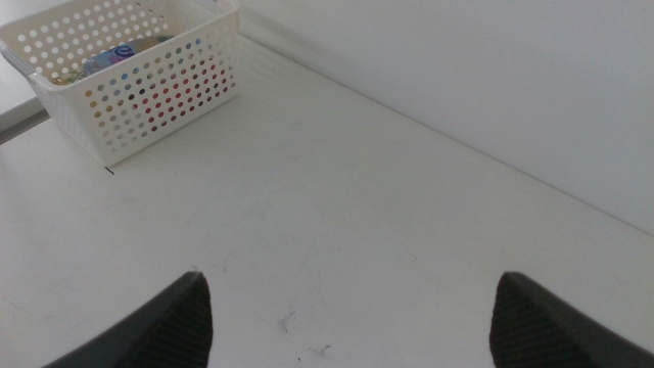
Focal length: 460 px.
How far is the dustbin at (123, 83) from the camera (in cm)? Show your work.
True span ~ 28.5 cm
Opposite edges: (30, 83), (238, 83)
Apparent span = 238 - 30 = 208 px
Distance = focal length * true span / apparent span = 460 * 28.5 / 208 = 63.0 cm
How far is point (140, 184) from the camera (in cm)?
59.8
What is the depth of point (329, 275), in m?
0.52
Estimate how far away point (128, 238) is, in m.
0.54
